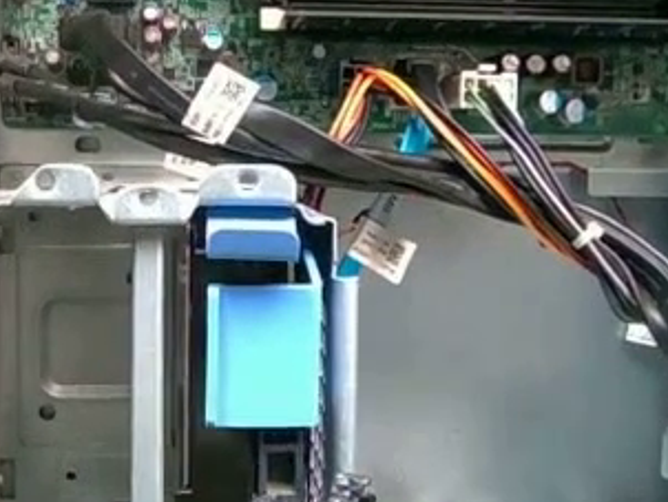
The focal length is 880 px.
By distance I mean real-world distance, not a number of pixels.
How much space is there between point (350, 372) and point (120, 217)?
5.6 centimetres

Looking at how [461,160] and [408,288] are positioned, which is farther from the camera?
[408,288]

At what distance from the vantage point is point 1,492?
0.995 ft

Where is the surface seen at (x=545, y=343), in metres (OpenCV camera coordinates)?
(0.078, 0.034, 0.339)

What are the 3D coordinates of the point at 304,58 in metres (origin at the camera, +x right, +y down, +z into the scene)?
(-0.010, -0.065, 0.293)

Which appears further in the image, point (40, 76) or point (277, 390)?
point (40, 76)

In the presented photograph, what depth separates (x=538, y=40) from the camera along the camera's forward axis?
0.301m

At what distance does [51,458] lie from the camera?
0.308 metres

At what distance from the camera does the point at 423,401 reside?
335 millimetres

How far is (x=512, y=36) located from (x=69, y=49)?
0.481 feet

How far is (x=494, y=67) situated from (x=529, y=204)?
0.178 ft

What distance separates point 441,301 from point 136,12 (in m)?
0.152

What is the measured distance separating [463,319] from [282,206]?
0.187m

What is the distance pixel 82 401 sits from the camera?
0.308 meters

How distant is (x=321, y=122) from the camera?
0.296 meters

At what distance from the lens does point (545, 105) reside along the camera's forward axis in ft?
0.988

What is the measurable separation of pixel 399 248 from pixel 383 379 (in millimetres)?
85

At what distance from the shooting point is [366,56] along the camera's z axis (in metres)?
0.295

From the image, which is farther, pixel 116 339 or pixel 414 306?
pixel 414 306

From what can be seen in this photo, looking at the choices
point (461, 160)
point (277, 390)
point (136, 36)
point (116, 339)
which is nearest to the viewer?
point (277, 390)

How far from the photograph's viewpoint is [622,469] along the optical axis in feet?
1.148

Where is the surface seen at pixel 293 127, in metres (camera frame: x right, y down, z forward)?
(-0.011, -0.033, 0.228)

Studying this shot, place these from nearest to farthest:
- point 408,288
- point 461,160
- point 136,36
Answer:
point 461,160
point 136,36
point 408,288
